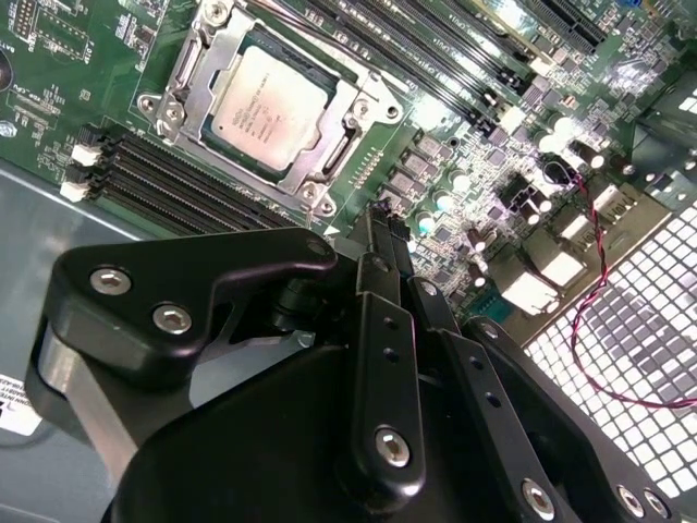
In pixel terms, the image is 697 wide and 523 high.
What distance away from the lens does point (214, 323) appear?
0.302ft

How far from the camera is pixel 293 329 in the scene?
0.355 ft

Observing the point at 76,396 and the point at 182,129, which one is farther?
the point at 182,129

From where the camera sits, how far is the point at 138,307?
2.72 inches

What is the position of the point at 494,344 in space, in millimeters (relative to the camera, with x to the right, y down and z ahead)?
(38, 22, 111)

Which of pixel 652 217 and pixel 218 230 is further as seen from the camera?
pixel 218 230

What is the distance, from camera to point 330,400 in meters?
0.08

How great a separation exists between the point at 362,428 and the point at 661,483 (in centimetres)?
13.2

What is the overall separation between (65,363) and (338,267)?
65mm

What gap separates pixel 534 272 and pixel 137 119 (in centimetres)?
19.9

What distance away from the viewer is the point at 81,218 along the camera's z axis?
0.692 ft

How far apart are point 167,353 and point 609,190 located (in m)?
0.20

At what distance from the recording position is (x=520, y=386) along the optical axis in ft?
0.33

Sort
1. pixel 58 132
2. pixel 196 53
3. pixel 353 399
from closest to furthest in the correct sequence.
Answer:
pixel 353 399
pixel 196 53
pixel 58 132

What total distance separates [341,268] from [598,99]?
0.500 feet

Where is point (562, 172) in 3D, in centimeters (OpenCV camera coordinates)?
(9.7, -3.9, 19.2)

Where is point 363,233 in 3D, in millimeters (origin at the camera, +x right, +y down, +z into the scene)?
(6, -9, 150)

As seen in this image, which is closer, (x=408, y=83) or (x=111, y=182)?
(x=408, y=83)

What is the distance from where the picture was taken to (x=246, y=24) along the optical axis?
0.17 metres

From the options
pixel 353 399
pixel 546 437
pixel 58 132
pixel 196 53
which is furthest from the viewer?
pixel 58 132

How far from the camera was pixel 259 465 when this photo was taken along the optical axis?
60 millimetres

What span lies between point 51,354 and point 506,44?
0.19 metres

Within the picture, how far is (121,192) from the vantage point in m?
0.21
